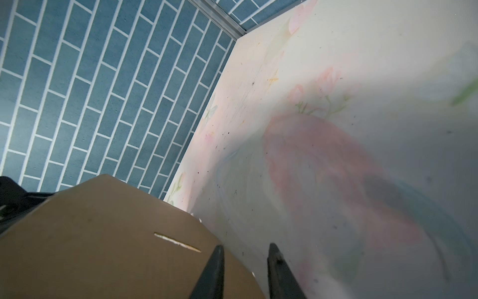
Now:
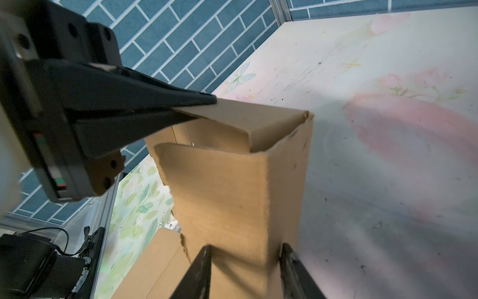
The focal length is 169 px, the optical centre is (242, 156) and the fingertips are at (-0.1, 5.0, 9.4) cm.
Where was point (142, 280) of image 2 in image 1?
out of view
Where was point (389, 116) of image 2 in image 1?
[291, 143]
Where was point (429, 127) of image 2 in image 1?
[318, 153]
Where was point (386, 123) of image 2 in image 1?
[288, 152]
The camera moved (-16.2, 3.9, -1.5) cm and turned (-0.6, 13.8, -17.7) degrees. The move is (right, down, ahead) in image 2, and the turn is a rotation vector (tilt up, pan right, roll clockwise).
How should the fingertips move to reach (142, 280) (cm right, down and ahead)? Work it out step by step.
Same point in image 1: out of view, so can't triangulate
Depth by eye ≈ 25.5 cm
Right of the camera ≈ -15.3 cm
Down from the camera ≈ 17.7 cm
From the fingertips = (right, down, depth) − fingertips = (-15.3, 17.7, 25.5) − (-0.1, 5.0, 9.4) = (-15.2, 12.7, 16.1) cm
If I closed now, would that point be between the fingertips? no
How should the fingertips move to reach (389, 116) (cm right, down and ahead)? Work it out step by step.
Same point in image 1: (291, 143)
Lens distortion: small
Corrected for the turn = (291, 143) rotated by (0.6, -13.8, 17.7) degrees = (251, 151)
Parallax in x = 251 − 389 = -138 px
Pixels from centre = 251 − 242 = 9 px
Depth = (focal length × move right − pixels from centre × move ahead) ÷ parallax = (169 × (-16.2) − 9 × (-1.5)) ÷ (-138) = (-2737.8 − (-13.5)) ÷ (-138) = -2724.3 ÷ (-138) = 19.7 cm
Right of the camera ≈ 17.1 cm
Down from the camera ≈ -4.4 cm
From the fingertips = (right, down, depth) − fingertips = (17.1, -4.4, 19.7) − (-0.1, 5.0, 9.4) = (17.2, -9.4, 10.3) cm
If I closed now, would that point be between the fingertips? no
